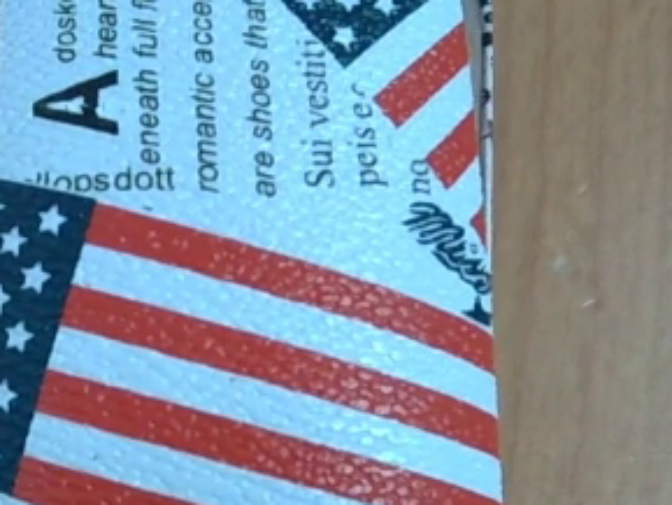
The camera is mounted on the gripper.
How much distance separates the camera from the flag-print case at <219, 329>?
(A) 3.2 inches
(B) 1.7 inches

A

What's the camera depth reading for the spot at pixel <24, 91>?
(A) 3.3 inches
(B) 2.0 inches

A

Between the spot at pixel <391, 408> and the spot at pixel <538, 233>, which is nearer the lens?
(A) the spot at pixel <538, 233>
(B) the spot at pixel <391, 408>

B

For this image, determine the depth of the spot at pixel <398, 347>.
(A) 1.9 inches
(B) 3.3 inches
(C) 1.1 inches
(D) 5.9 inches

B

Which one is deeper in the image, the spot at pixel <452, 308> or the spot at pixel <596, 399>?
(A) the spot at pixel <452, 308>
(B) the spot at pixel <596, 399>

B

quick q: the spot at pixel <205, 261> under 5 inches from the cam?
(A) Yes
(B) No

A

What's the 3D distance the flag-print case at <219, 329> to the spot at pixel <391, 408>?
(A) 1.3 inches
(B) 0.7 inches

B

